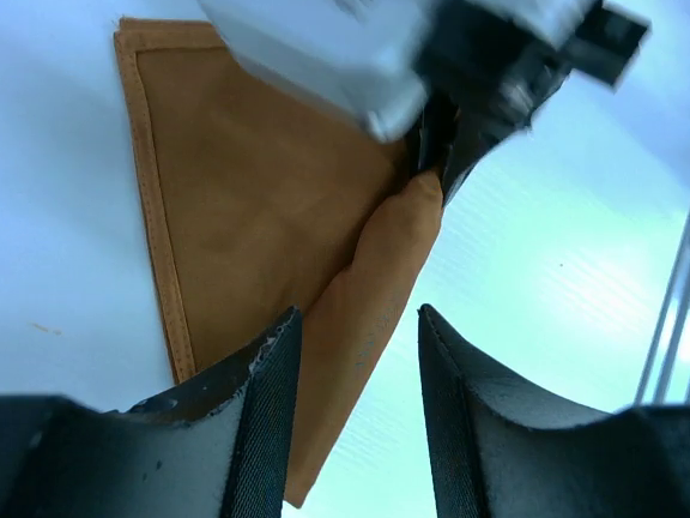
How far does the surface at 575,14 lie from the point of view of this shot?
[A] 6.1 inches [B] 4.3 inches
[B]
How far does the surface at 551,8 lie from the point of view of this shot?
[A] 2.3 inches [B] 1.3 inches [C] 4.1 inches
[C]
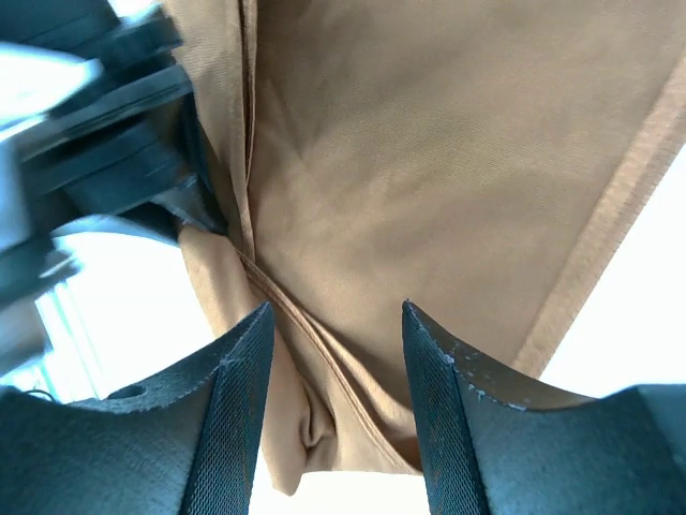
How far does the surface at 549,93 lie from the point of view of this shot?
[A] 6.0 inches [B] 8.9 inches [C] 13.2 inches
[A]
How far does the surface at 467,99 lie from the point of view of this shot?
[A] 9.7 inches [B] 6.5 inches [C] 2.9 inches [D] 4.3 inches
[B]
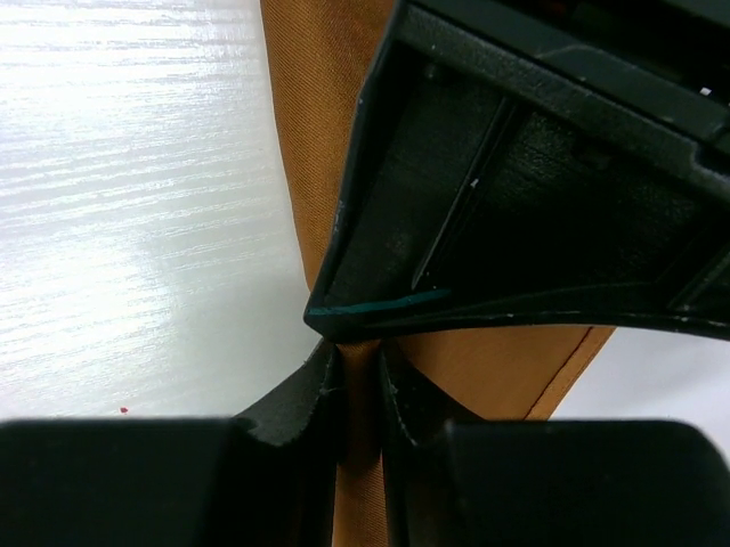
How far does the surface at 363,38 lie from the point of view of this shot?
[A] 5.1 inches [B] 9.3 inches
[A]
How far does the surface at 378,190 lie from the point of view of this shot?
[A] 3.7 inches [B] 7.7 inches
[A]
